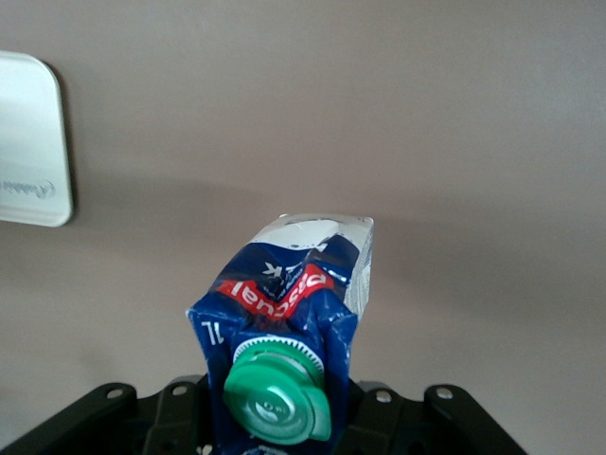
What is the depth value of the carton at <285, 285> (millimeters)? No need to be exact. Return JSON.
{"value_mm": 149}

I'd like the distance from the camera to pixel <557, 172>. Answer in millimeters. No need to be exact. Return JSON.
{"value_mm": 447}

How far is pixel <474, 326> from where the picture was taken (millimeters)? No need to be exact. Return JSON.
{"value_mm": 529}

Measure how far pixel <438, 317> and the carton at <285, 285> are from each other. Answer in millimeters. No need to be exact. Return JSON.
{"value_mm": 443}

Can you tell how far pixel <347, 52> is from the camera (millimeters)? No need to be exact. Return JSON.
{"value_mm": 420}

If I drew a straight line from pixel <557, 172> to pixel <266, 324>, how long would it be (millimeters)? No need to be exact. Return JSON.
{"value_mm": 467}

